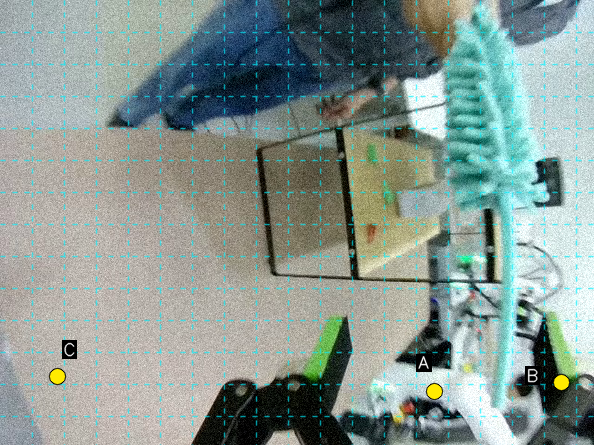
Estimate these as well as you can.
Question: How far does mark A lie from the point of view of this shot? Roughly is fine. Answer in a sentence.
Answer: Looking through the camera, mark A is about 89 cm away.

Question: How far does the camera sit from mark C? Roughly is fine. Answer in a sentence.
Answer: By my estimate, mark C is 27 cm from the camera.

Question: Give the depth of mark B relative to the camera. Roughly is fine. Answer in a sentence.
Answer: Looking through the camera, mark B is about 8 cm away.

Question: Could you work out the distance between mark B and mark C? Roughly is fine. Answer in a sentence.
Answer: The estimated distance from mark C to mark B is 41 cm.

